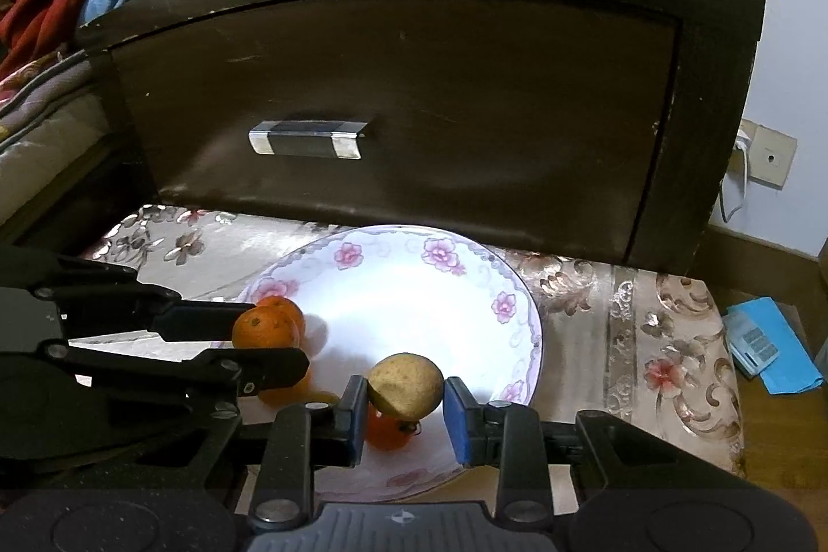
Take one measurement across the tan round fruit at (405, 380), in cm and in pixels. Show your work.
Actual span ≈ 2.3 cm
Opposite edges: (405, 353), (405, 420)
Span in the image = 420 - 353 = 67 px
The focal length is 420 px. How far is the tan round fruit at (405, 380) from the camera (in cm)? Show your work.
Distance = focal length * actual span / span in the image = 420 * 2.3 / 67 = 14.4 cm
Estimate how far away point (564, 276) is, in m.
0.264
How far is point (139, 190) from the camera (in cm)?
40.9
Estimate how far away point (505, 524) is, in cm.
5.4
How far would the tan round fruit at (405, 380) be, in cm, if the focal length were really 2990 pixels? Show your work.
Distance = focal length * actual span / span in the image = 2990 * 2.3 / 67 = 102.6 cm
